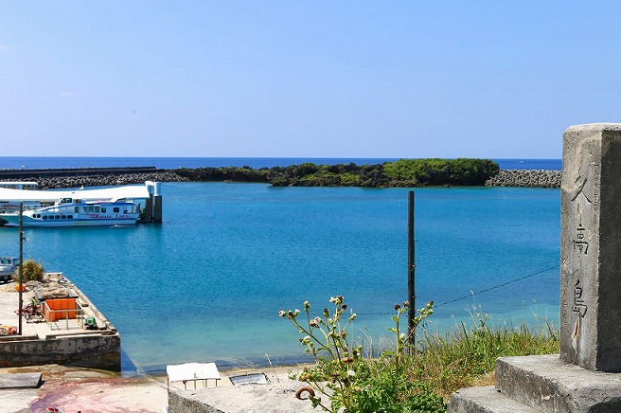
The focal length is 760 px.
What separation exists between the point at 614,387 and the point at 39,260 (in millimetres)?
51019

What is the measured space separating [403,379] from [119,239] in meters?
62.3

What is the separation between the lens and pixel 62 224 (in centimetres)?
7133

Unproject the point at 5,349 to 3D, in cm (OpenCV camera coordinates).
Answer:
(-922, 430, 2266)

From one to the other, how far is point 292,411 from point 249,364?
733 inches

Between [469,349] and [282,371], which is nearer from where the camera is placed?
[469,349]

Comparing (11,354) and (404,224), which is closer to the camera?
(11,354)

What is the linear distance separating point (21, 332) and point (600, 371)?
69.5ft

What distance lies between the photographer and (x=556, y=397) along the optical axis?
5.25 meters

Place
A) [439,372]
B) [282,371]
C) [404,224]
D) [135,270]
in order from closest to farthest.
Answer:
[439,372], [282,371], [135,270], [404,224]

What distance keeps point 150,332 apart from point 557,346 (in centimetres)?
2342

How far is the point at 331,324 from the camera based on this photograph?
4.08m

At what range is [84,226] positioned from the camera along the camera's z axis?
72.4 m

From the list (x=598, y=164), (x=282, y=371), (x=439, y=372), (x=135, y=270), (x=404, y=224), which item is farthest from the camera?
(x=404, y=224)

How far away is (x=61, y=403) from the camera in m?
18.9

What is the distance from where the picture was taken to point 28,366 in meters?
22.7

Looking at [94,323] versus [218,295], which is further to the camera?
[218,295]

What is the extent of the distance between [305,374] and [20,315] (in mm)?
20767

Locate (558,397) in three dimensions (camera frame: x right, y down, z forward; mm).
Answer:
(1707, 1316, 5230)

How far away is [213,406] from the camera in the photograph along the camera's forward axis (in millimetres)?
6300

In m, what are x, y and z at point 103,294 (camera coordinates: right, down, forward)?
(-10.55, 4.47, 38.41)

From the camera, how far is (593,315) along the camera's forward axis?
18.2 ft

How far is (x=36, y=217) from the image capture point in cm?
7117
